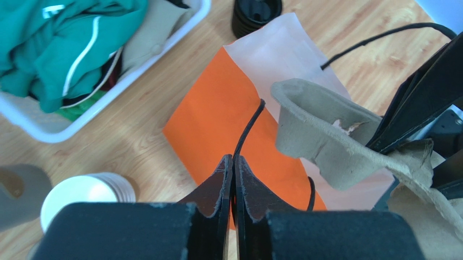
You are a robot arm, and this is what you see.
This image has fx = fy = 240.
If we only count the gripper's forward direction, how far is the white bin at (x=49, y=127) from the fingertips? Still 146 millimetres.
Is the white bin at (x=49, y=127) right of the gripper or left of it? left
